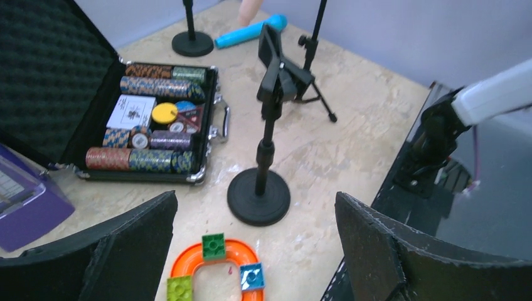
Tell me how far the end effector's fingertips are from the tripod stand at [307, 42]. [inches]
Around 16.8 inches to the tripod stand at [307, 42].
